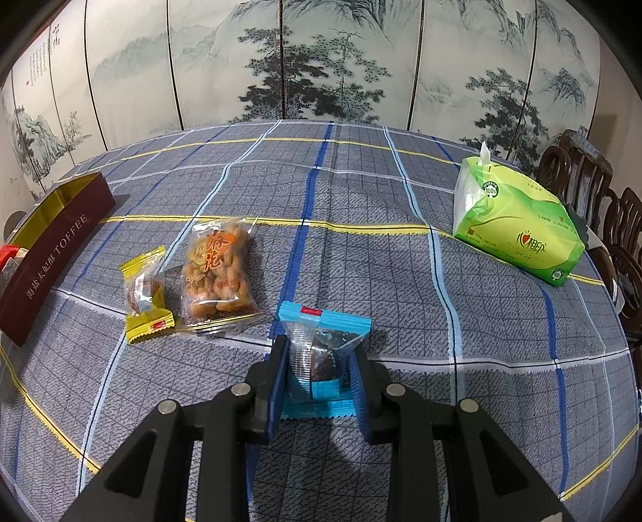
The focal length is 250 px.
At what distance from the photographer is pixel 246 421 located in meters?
0.066

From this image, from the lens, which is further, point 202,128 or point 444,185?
point 202,128

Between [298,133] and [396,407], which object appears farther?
[298,133]

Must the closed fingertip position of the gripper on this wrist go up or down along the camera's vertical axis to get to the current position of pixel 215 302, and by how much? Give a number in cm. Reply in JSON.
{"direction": "up", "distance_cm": 2.3}

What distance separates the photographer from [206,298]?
0.419 feet

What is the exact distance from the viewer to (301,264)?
0.544ft

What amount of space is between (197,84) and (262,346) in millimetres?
1078

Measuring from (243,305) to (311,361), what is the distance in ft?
0.173

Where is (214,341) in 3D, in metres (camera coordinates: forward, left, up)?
(0.128, 0.058, -0.036)

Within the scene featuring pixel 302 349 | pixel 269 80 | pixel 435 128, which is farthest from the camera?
pixel 435 128

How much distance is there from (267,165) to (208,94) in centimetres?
84.7

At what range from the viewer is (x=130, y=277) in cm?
13.4

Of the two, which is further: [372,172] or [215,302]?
[372,172]

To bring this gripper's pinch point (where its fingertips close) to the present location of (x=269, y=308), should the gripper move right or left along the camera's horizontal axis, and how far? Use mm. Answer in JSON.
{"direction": "left", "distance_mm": 29}

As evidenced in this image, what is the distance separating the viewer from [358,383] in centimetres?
8.7

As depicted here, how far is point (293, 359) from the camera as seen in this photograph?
0.341 ft

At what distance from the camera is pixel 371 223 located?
7.60 inches

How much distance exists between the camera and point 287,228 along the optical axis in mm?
190

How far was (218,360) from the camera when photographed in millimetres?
121

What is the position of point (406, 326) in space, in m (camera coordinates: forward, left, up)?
(0.133, -0.052, -0.028)

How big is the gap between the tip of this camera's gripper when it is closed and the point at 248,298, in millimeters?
46

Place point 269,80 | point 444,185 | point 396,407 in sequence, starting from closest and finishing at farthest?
point 396,407 < point 444,185 < point 269,80

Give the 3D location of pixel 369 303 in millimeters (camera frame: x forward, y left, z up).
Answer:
(144, -31, -15)

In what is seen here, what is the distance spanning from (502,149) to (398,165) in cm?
94.4

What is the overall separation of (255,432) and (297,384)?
0.127ft

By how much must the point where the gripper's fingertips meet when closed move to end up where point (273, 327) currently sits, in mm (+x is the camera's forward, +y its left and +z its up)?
(5, 25, 8)
